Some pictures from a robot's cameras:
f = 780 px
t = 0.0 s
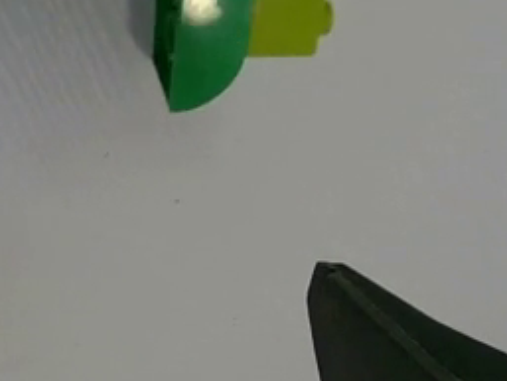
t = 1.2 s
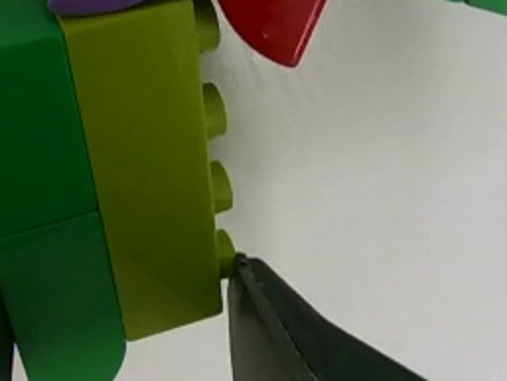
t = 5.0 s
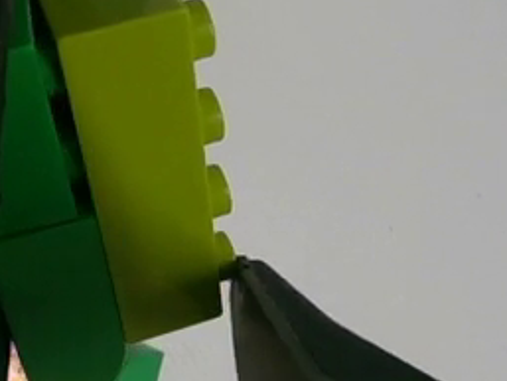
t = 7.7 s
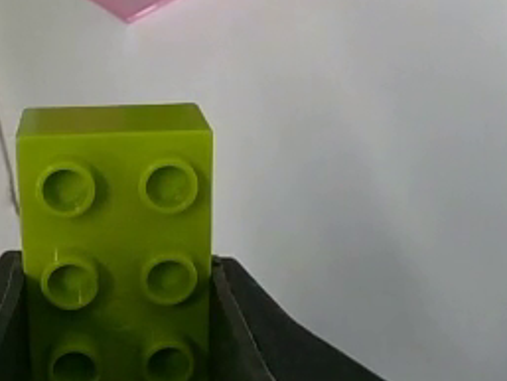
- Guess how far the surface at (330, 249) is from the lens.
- Its depth is about 38.9 centimetres.
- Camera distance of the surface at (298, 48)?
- Maybe 41.7 centimetres.
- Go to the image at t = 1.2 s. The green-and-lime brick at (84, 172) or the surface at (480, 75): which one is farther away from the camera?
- The surface at (480, 75) is deeper.
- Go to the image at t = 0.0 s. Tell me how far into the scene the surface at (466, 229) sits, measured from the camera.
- I'd say 30.7 centimetres.
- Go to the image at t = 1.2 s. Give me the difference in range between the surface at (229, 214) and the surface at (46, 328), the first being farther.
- It's 4.0 centimetres deeper.
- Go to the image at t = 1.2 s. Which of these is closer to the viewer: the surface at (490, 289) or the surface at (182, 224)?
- The surface at (182, 224) is closest.
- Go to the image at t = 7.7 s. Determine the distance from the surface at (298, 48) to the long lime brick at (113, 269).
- Approximately 30.5 centimetres.
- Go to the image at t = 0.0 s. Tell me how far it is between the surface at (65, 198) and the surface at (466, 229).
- Roughly 15.2 centimetres in a straight line.
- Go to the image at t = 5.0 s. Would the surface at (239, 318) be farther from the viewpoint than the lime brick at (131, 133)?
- yep
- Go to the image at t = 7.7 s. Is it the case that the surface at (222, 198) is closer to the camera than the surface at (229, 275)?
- nope
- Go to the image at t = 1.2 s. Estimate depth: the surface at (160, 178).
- 12.3 centimetres.
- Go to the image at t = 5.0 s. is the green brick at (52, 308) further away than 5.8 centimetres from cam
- yep
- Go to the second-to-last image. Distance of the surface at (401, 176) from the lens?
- The depth is 46.1 centimetres.
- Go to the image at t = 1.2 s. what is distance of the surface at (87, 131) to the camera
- The depth is 11.3 centimetres.
